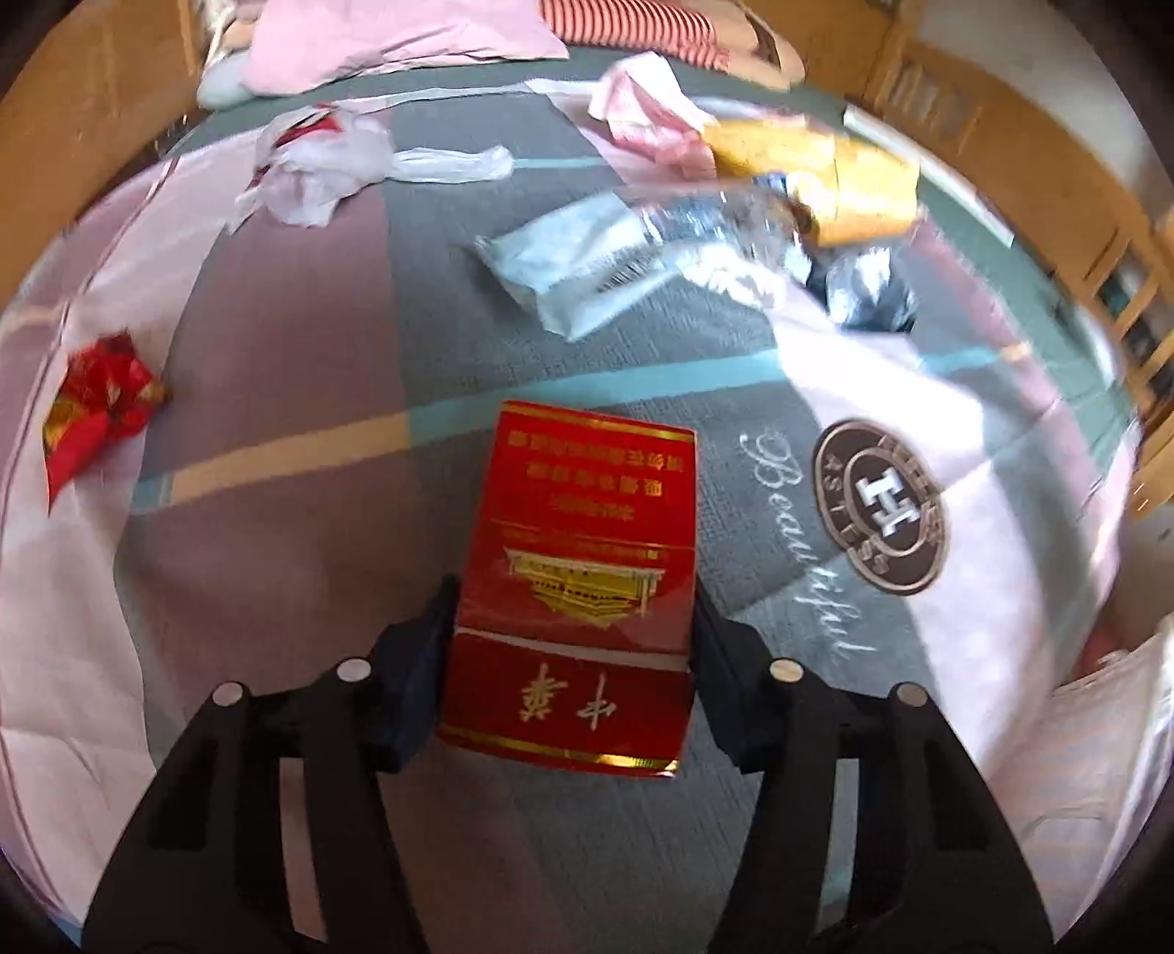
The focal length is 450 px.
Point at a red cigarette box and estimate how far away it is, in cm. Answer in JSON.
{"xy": [579, 557], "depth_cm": 10.5}
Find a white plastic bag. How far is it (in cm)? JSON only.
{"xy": [316, 161], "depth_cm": 15.6}
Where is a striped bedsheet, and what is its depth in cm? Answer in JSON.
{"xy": [293, 587], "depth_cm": 11.3}
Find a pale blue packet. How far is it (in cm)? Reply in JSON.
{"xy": [579, 257], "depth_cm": 15.8}
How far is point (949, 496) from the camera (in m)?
0.16
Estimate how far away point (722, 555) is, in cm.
13.5
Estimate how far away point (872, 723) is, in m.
0.06
